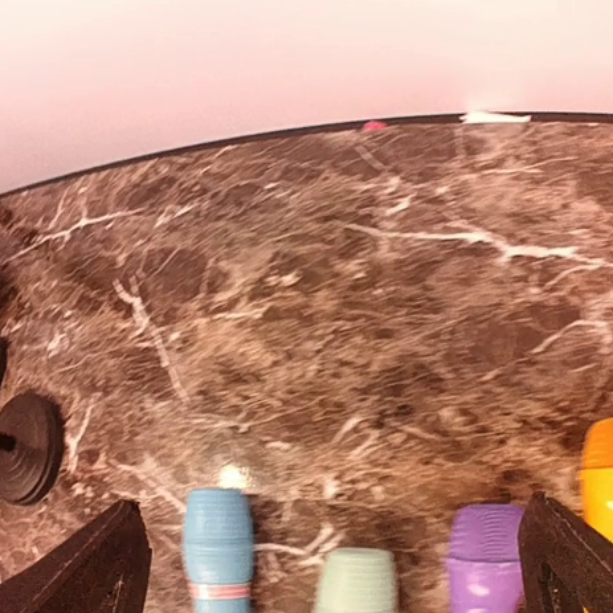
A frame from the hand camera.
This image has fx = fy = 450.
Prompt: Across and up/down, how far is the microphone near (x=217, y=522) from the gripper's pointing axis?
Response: Left by 7.0 centimetres, then down by 13.8 centimetres.

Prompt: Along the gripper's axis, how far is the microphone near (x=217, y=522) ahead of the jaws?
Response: 10.2 centimetres.

